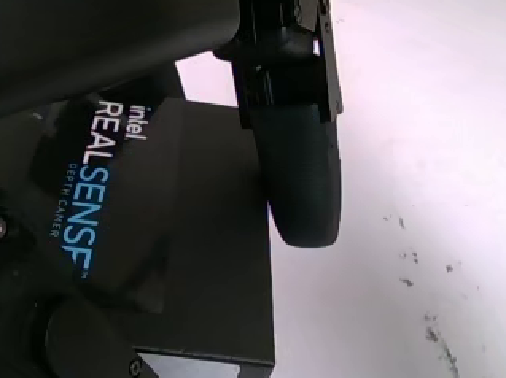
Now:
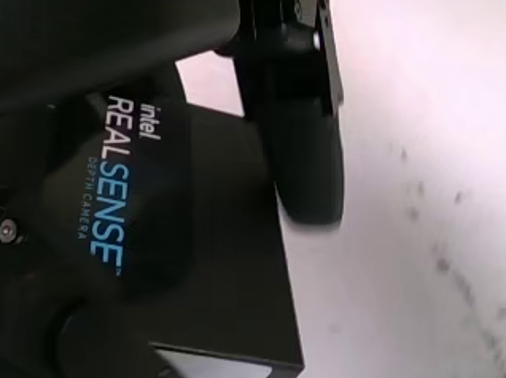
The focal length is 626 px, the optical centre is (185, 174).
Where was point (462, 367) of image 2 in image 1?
out of view
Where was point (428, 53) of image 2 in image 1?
[428, 120]
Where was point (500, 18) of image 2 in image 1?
[495, 88]
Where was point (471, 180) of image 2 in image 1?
[461, 251]
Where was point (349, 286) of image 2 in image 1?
[346, 353]
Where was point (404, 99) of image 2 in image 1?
[404, 166]
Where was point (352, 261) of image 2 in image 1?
[350, 327]
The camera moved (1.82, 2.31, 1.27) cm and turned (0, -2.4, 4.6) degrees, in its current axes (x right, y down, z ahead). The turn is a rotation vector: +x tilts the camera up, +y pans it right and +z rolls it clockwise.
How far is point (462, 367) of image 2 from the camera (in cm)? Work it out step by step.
Match in image 1: out of view, so can't triangulate
Estimated depth ≈ 21.0 cm
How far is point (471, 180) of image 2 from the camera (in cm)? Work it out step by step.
Match in image 1: (461, 251)
Lens distortion: small
Without the rotation = (461, 251) rotated by (0, 2.4, -4.6) degrees = (498, 229)
Shift in y = 229 - 180 = 49 px
Pixels from centre = 229 - 174 = 55 px
Depth = (focal length × move down - pixels from centre × move ahead) / shift = (626 × 2.31 - 55 × 1.27) / 49 = (1446.06 - 69.85) / 49 = 1376.21 / 49 = 28.1 cm
